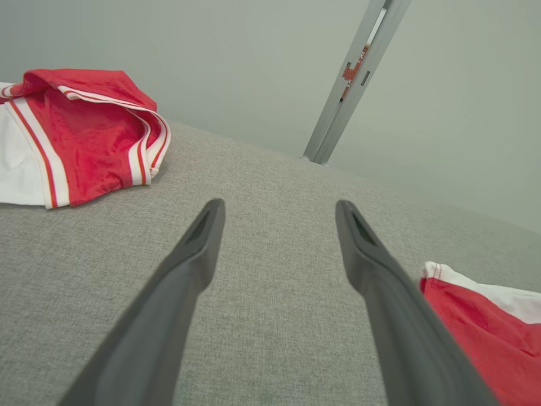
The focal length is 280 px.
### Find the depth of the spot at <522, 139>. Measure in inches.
Depth: 29.1 in.

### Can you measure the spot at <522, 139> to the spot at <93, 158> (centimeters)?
approx 100.8 cm

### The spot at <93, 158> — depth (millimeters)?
Looks like 251 mm.

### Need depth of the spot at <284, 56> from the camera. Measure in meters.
Roughly 0.612 m from the viewpoint.

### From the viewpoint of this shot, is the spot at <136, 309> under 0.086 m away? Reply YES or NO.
YES

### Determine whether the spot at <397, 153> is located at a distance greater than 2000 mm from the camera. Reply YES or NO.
NO

